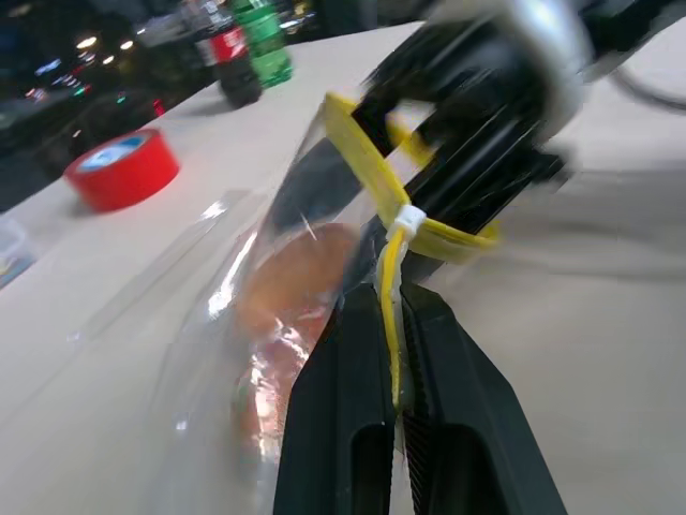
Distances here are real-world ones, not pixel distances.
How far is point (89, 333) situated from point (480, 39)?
11.09 inches

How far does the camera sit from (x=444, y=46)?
0.117 meters

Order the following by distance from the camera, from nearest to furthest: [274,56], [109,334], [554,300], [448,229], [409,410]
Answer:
[409,410]
[448,229]
[554,300]
[109,334]
[274,56]

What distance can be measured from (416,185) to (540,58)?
0.047 meters

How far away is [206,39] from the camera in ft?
1.689

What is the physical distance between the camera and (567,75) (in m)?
0.112

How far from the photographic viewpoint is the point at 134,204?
43.5 centimetres

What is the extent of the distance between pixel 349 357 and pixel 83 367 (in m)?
0.245

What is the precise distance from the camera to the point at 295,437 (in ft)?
0.199

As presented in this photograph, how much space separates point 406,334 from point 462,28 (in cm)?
8.9

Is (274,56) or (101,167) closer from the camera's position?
(101,167)

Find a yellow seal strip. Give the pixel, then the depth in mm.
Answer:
(391,310), 81 mm

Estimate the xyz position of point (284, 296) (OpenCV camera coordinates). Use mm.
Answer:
(-30, 16, 213)

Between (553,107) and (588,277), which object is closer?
(553,107)

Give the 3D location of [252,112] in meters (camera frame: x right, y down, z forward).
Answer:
(-0.118, -0.197, 0.539)

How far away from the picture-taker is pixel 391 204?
0.327 feet

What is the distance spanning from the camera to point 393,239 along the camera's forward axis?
0.296ft

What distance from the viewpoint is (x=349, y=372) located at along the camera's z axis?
0.213 feet
